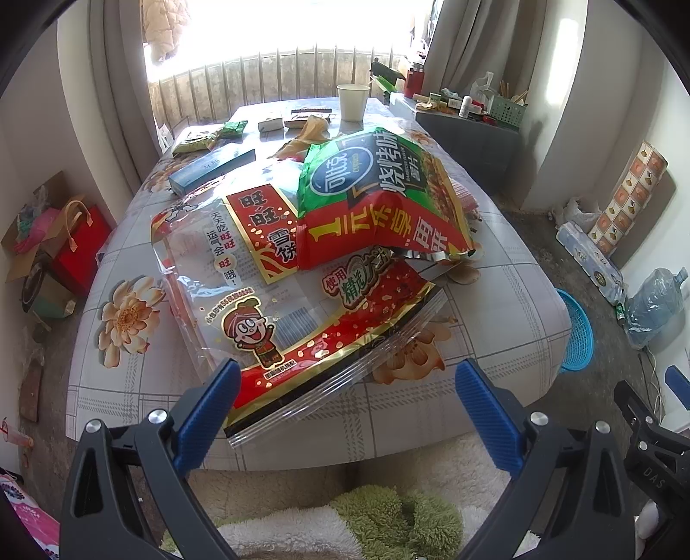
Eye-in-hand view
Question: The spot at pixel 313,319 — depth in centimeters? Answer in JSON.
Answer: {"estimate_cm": 18.4}

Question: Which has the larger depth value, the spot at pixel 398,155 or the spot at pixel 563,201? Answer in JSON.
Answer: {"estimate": "spot at pixel 563,201"}

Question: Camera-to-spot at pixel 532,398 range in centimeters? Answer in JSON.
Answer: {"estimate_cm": 20.1}

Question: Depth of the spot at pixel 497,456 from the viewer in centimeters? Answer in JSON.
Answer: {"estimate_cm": 6.2}

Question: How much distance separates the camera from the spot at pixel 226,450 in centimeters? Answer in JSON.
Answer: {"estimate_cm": 16.1}

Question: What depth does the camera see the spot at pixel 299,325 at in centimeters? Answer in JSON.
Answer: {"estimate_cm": 17.8}

